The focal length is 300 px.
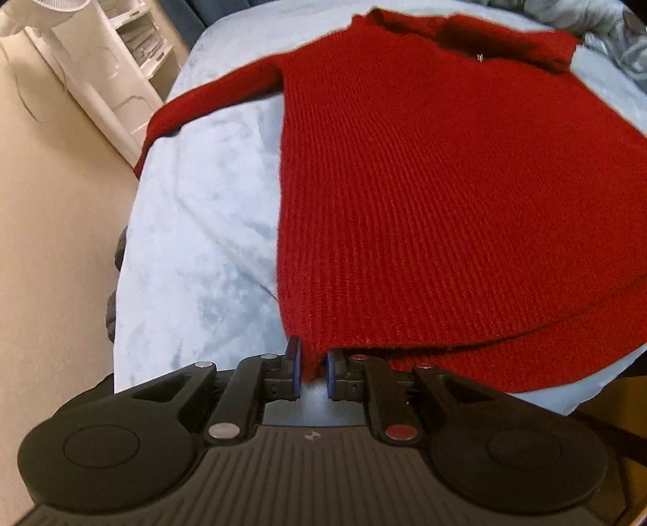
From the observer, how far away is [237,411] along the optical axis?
0.070 metres

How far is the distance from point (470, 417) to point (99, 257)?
0.955m

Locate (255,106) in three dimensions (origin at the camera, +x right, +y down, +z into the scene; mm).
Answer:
(-74, -205, 329)

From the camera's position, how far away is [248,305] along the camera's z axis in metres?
0.195

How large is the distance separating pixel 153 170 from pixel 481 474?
41.8cm

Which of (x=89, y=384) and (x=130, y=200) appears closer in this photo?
(x=89, y=384)

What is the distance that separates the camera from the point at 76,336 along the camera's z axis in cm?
57.1

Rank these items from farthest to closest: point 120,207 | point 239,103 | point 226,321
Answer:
point 120,207 > point 239,103 > point 226,321

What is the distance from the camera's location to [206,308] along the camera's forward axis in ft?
0.663

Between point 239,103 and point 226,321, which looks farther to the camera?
point 239,103

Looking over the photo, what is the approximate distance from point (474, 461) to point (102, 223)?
1.023 m

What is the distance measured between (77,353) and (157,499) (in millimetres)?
783

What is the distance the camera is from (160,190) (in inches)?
11.91

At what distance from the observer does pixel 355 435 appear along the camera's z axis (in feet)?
0.201

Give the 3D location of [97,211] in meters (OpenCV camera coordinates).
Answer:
(-0.682, -0.190, 0.751)

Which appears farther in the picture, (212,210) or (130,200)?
(130,200)

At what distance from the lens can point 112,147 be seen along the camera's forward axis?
33.95 inches

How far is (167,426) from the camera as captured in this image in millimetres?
58

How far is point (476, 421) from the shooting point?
0.197 feet

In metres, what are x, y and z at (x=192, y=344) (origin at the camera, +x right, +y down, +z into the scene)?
(-0.084, 0.049, 0.189)

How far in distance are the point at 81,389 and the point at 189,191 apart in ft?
2.055

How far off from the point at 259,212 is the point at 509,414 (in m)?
0.216

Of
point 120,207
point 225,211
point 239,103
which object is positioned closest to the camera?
point 225,211
